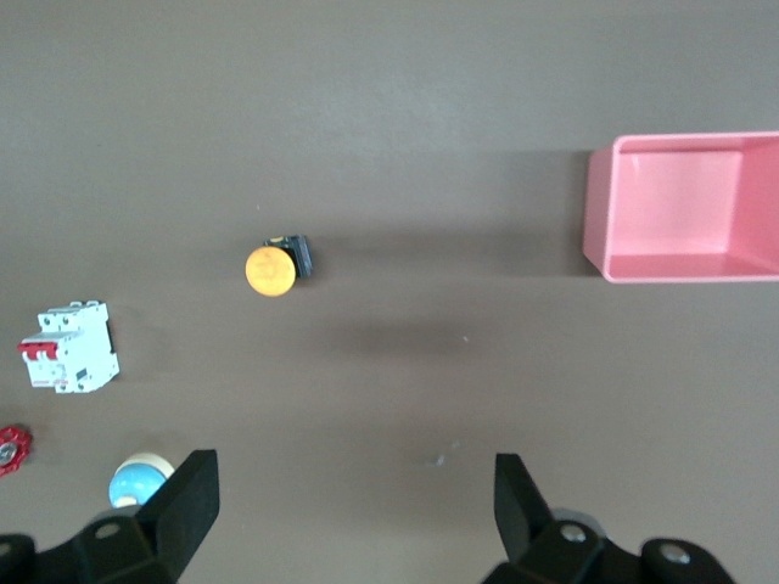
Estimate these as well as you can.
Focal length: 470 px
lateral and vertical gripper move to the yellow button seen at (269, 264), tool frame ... left 8.1 centimetres and up 5.9 centimetres
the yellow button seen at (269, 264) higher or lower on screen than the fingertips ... higher
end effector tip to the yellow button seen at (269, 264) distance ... 22.9 centimetres
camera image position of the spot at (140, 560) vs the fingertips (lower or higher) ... lower
